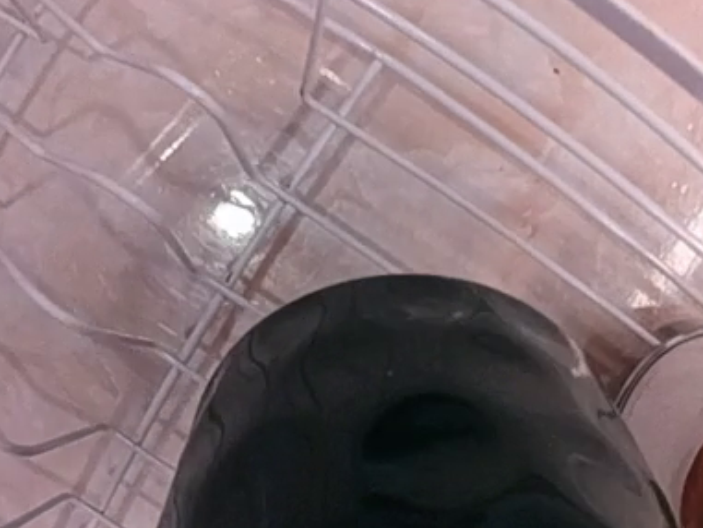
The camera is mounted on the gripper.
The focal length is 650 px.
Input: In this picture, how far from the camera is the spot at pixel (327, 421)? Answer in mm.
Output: 83 mm.
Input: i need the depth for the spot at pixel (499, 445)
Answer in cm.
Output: 7.6 cm.
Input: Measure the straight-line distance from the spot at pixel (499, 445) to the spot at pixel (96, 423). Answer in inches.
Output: 7.3 in.
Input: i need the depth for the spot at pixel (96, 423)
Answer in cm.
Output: 22.1 cm.
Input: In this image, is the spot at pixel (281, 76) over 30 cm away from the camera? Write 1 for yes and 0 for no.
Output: 0
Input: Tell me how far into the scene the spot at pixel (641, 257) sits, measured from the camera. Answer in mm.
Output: 214 mm.
